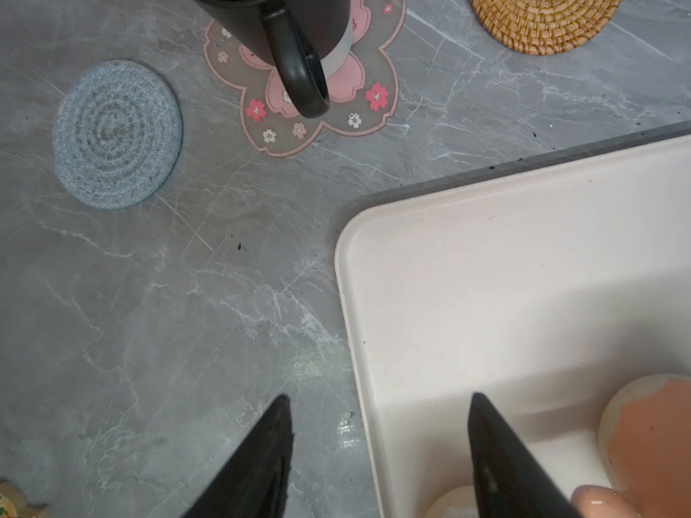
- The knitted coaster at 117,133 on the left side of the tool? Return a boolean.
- True
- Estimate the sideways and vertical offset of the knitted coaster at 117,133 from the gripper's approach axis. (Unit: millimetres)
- Left 198 mm / up 31 mm
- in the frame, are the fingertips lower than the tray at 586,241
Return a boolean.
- True
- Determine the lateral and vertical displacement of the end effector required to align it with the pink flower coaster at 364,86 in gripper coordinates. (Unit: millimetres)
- Left 9 mm / up 62 mm
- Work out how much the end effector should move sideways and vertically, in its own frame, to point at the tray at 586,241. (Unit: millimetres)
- Right 142 mm / down 23 mm
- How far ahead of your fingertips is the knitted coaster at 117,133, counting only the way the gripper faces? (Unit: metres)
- Approx. 0.198 m
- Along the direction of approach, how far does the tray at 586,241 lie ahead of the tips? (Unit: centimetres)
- Approx. 13.3 cm
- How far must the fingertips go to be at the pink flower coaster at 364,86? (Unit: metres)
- Approx. 0.208 m
